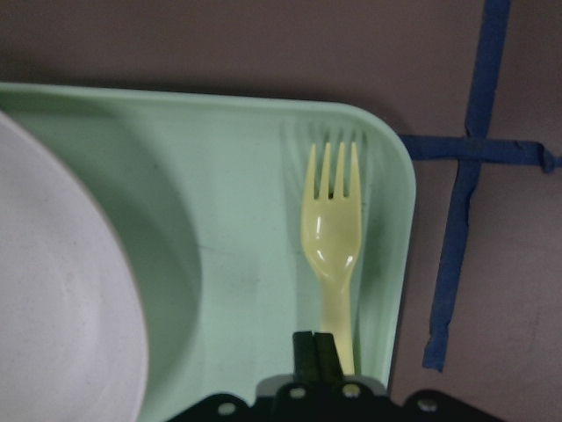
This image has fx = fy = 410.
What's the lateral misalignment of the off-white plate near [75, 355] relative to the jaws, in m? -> Probably 0.106 m left.
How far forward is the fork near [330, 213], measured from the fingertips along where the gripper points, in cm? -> Around 1.2 cm forward.
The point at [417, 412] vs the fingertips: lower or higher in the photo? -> In the photo, the point at [417, 412] appears lower than the fingertips.
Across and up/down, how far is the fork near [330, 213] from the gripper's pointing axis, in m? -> It's 0.007 m right and 0.057 m up in the gripper's frame.
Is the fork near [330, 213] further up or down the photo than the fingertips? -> The fork near [330, 213] is further up in the photo.
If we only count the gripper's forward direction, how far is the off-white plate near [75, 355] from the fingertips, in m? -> 0.022 m.
